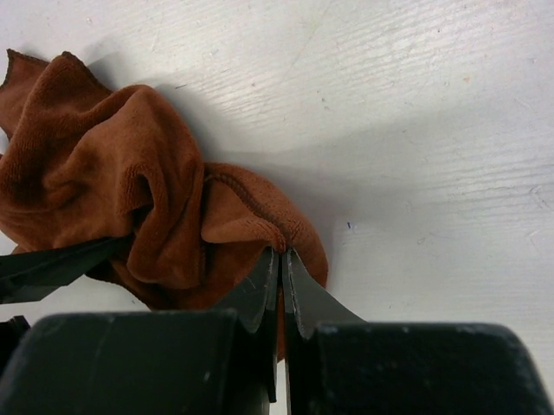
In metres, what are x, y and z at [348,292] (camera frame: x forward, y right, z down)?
(0.228, 0.043, 0.053)

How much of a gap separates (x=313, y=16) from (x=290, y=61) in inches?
1.02

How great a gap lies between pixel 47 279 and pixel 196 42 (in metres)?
0.17

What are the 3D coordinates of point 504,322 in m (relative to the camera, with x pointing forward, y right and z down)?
(0.198, 0.130, 0.064)

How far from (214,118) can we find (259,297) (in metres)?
0.16

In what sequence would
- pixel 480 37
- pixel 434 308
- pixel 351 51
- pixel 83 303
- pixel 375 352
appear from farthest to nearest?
pixel 83 303, pixel 434 308, pixel 351 51, pixel 480 37, pixel 375 352

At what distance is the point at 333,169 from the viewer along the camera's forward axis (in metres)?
0.21

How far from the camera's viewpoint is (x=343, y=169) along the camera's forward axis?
204mm

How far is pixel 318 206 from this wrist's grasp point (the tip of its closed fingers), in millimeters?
74

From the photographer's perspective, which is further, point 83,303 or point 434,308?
point 83,303

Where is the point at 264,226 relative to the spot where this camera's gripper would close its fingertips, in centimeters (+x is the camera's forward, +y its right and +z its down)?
(1.3, -0.8, -1.2)

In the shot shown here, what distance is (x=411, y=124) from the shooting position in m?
0.18

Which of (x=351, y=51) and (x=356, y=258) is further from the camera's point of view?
(x=356, y=258)

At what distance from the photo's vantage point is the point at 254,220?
0.17 metres

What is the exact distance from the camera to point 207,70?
213 millimetres

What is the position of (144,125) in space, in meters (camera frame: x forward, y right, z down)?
(0.185, -0.076, -0.048)

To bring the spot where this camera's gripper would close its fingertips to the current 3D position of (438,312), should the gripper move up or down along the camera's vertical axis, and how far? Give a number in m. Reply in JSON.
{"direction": "down", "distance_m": 0.044}

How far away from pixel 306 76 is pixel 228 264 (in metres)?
0.13

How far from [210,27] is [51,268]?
6.78 inches

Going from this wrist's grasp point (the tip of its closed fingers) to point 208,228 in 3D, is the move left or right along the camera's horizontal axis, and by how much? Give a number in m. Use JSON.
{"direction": "left", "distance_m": 0.042}

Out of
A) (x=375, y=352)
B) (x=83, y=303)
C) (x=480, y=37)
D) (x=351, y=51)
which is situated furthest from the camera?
(x=83, y=303)

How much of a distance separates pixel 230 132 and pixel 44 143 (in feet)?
0.39

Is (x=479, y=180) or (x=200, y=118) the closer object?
(x=479, y=180)

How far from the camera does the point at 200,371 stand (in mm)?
31

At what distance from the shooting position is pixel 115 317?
0.03m

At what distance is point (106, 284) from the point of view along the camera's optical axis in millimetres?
312

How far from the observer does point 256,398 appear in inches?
2.50
